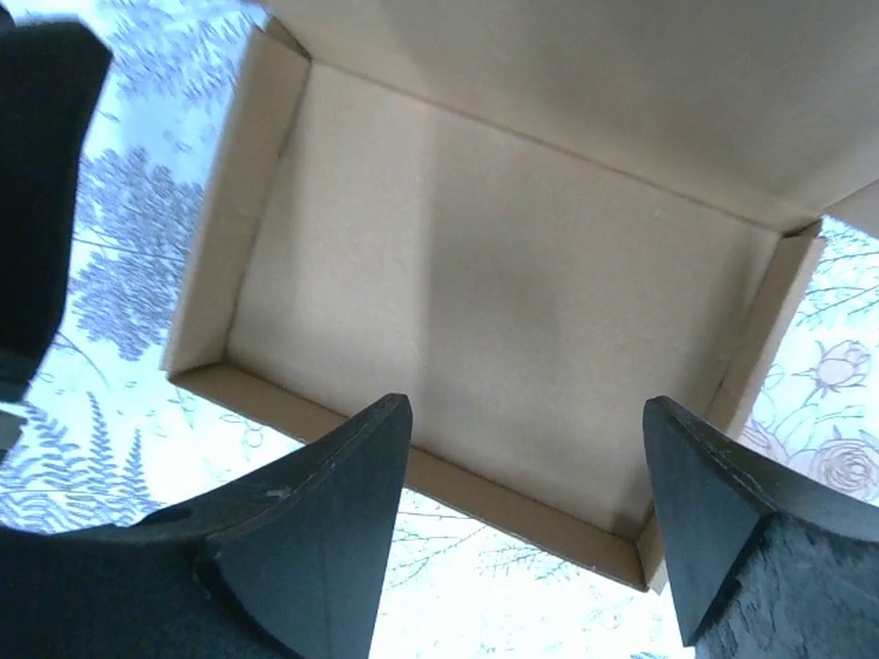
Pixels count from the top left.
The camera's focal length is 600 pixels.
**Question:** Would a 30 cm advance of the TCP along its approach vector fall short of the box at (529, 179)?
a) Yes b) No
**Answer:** b

